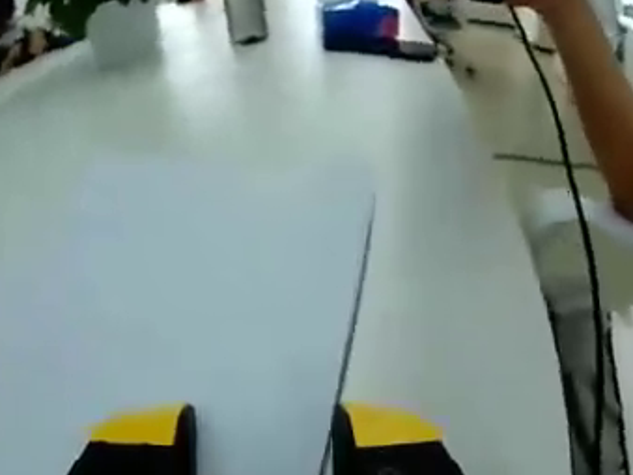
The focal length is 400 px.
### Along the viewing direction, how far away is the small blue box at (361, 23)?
Around 0.574m

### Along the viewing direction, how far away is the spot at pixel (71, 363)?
Around 0.153m

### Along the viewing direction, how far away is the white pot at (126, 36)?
Around 0.588m

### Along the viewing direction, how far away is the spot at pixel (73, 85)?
Around 0.566m

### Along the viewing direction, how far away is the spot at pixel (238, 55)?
Around 0.571m

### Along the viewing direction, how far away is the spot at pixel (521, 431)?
Around 0.132m

